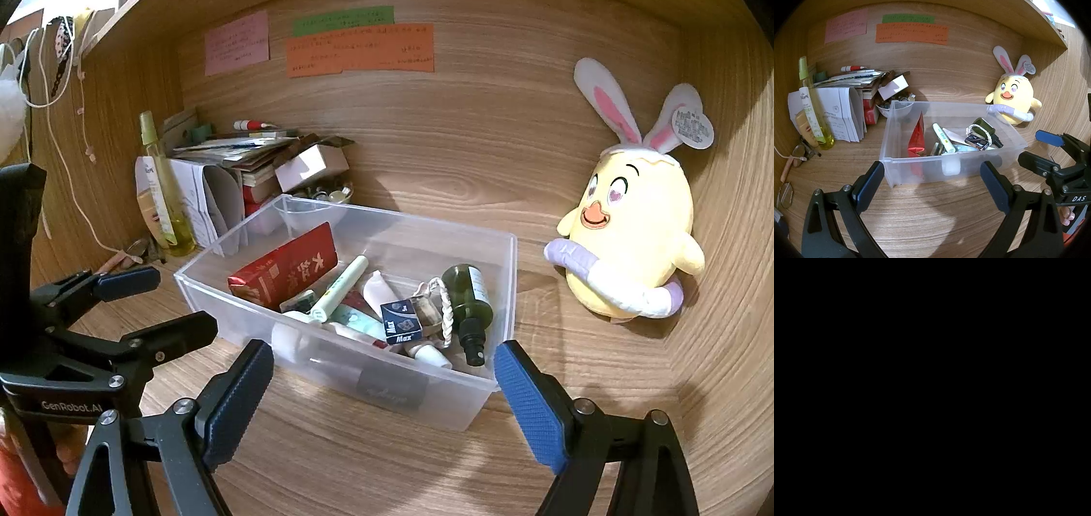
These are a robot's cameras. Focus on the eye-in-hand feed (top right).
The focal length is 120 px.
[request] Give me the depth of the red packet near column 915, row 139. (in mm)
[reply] 192 millimetres
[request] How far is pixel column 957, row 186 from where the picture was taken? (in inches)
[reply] 7.6 inches
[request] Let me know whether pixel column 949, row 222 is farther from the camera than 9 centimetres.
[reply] yes
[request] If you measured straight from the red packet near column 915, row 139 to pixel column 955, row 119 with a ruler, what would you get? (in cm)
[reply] 15.3 centimetres
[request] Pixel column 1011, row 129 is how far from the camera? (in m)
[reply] 0.229 metres
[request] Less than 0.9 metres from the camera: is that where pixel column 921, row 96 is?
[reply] yes
